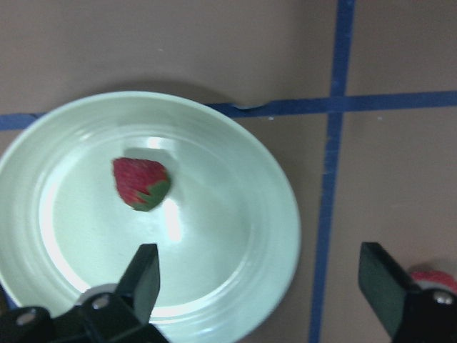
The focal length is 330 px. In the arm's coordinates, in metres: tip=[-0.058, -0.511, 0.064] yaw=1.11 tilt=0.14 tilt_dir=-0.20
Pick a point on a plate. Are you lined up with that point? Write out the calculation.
Plate: at (224, 228)
Going straight down, the gripper lands at: (250, 199)
Offset right in the picture ≈ -0.018 m
Offset up in the picture ≈ -0.023 m
Picture right, in the arm's axes = (cos(yaw), sin(yaw)) = (cos(1.11), sin(1.11)) = (0.445, 0.896)
Picture up, in the arm's axes = (-sin(yaw), cos(yaw)) = (-0.896, 0.445)
Move = offset right * picture right + offset up * picture up = -0.018 * (0.445, 0.896) + (-0.023) * (-0.896, 0.445) = (0.013, -0.026) m
Target = tip + move = (-0.058, -0.511) + (0.013, -0.026) = (-0.045, -0.537) m
Distance to move = sqrt(0.013^2 + (-0.026)^2) = 0.029 m
Lined up (within 0.02 m)? 0.029 >= 0.02, so no
